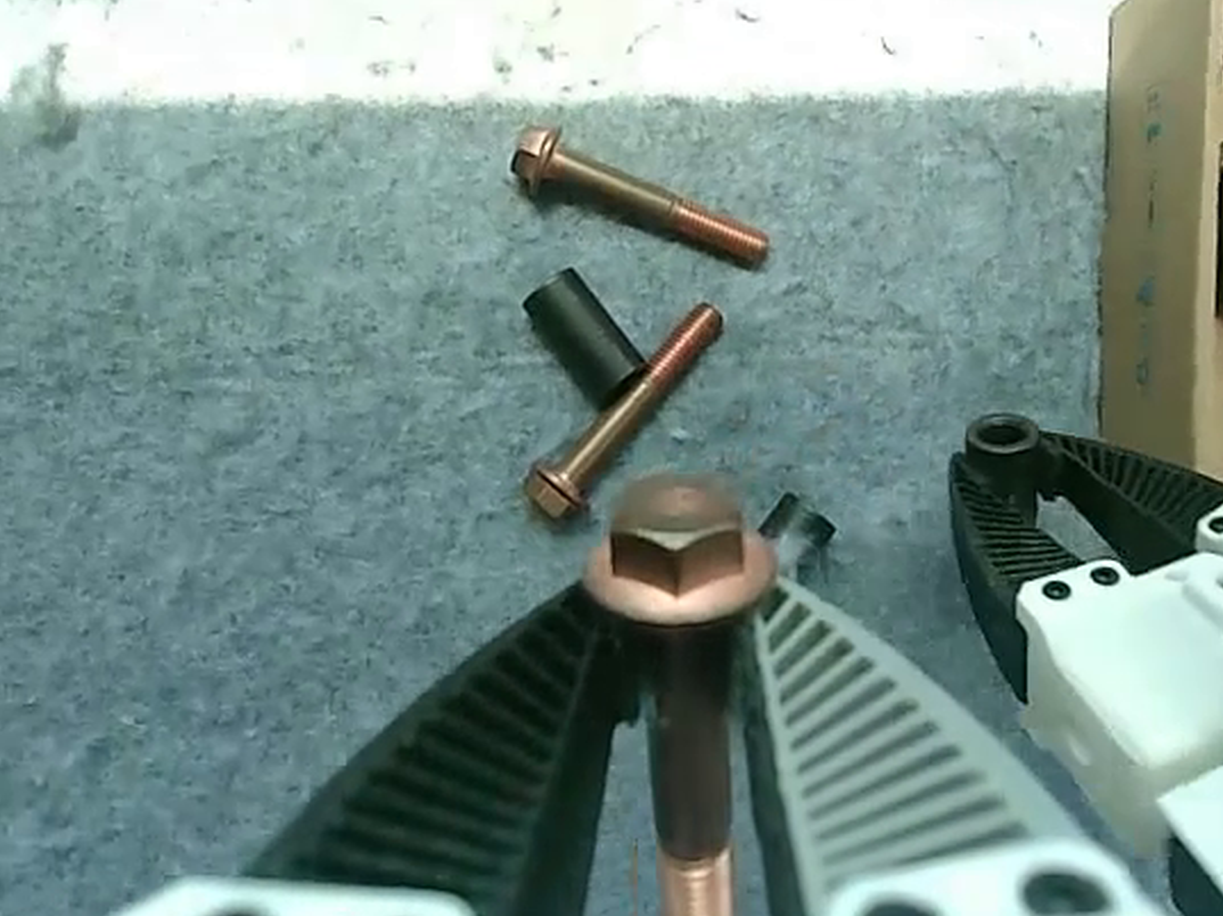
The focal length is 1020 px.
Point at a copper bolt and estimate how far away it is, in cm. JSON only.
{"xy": [540, 158], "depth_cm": 28.4}
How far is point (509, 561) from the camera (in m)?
0.291
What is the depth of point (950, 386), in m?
0.305
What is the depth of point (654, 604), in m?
0.114
